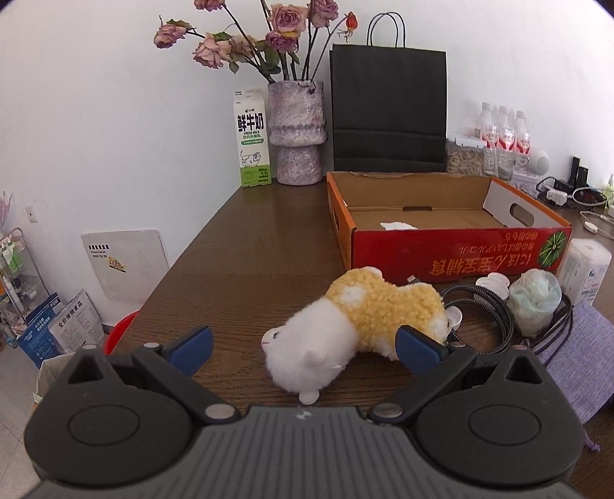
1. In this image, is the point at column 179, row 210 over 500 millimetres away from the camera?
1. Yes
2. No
1
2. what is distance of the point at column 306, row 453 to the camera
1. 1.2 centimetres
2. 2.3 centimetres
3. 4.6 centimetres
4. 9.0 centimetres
3
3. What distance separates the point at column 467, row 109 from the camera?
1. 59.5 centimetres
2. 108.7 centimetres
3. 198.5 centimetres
1
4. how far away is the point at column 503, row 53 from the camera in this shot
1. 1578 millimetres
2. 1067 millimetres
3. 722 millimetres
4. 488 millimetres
4
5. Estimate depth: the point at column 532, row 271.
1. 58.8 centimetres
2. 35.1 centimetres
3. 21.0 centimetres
3
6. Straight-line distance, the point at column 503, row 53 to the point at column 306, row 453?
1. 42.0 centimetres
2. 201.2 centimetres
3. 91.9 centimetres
3
